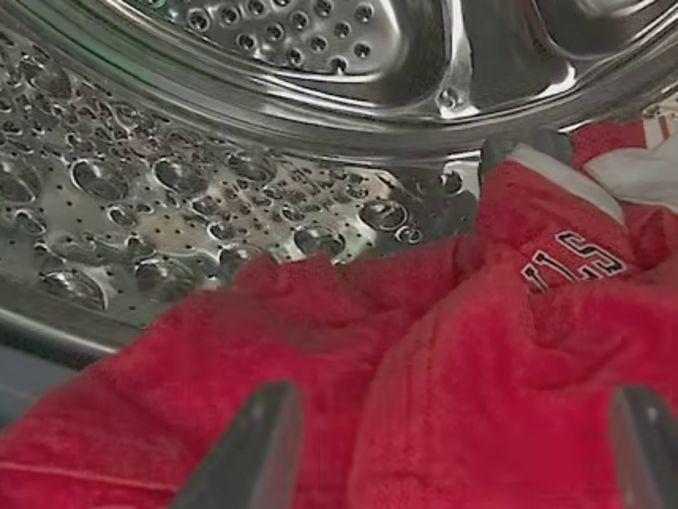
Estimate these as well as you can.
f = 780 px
How far from the clothes at (565, 389) is the surface at (173, 429)?
A) 5.2 in B) 3.3 in
B) 3.3 in
Which sits closer to the camera, the surface at (57, 460) or the clothes at (565, 389), in this frame?
A) the clothes at (565, 389) B) the surface at (57, 460)
B) the surface at (57, 460)
How far away from the viewer does the surface at (606, 342) sit?
A) 3.8 in B) 2.1 in C) 6.9 in D) 1.2 in
C) 6.9 in
Say how far the surface at (489, 427) is from the surface at (57, 460).
A) 1.5 in B) 3.2 in C) 4.7 in D) 2.2 in
B) 3.2 in
For the log: distance between the surface at (606, 342) and the surface at (342, 470)?
A) 2.6 in B) 3.9 in
A) 2.6 in
How far from the camera would you say the surface at (342, 470) is?
A) 31.5 in B) 6.6 in C) 14.4 in
B) 6.6 in
Can you tell how far the surface at (21, 438) is from the camera?
A) 11.2 in B) 3.0 in C) 5.8 in D) 21.6 in
C) 5.8 in
